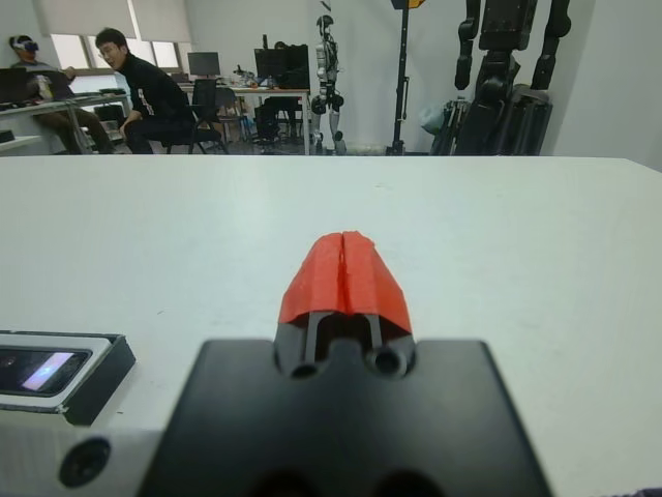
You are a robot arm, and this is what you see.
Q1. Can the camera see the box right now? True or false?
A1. True.

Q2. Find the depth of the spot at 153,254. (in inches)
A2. 11.1

